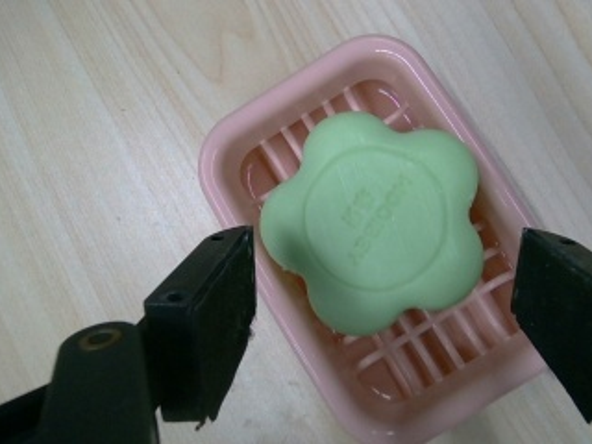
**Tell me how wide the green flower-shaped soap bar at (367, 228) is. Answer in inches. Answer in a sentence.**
The breadth of the green flower-shaped soap bar at (367, 228) is about 2.3 inches.

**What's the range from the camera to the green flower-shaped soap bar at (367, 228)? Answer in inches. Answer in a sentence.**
Seen from the camera, the green flower-shaped soap bar at (367, 228) lies at a depth of 4.3 inches.

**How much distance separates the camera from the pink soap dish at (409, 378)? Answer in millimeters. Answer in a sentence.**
The camera sees the pink soap dish at (409, 378) at a depth of 144 millimeters.

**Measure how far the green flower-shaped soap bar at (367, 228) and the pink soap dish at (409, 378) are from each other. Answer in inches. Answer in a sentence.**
Between the green flower-shaped soap bar at (367, 228) and the pink soap dish at (409, 378), the distance is 2.6 inches.

